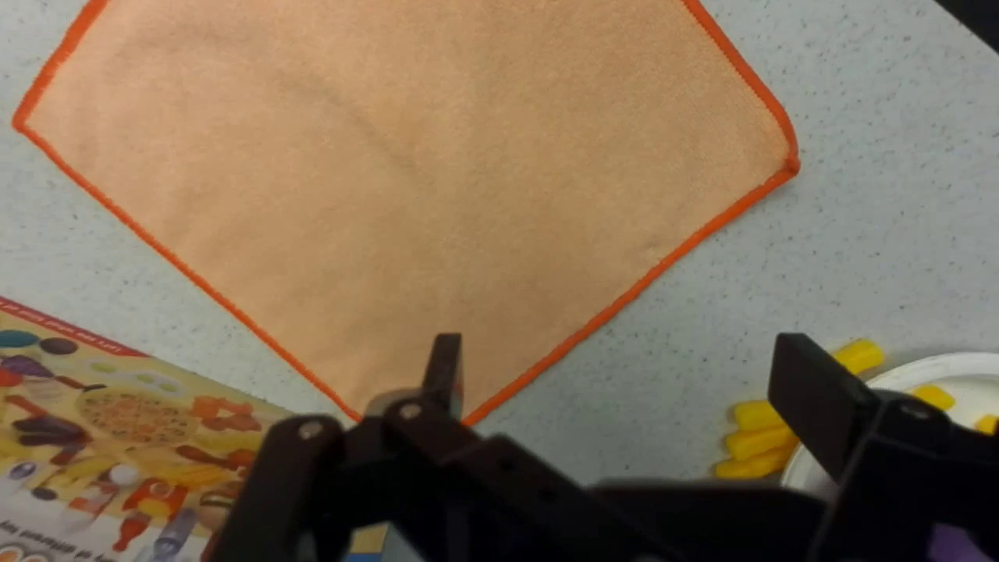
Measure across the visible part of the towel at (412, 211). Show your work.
Physical size ≈ 32.1 cm
Opposite edges: (111, 211), (741, 211)
Apparent size = 741 − 111 = 630 px
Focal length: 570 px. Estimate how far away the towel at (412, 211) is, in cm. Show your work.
Distance = focal length × physical size ÷ apparent size = 570 × 32.1 ÷ 630 = 29.0 cm
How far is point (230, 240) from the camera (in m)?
0.299
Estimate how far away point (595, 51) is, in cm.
26.3
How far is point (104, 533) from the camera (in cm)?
21.8
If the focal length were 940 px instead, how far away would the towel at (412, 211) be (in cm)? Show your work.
Distance = focal length × physical size ÷ apparent size = 940 × 32.1 ÷ 630 = 47.9 cm
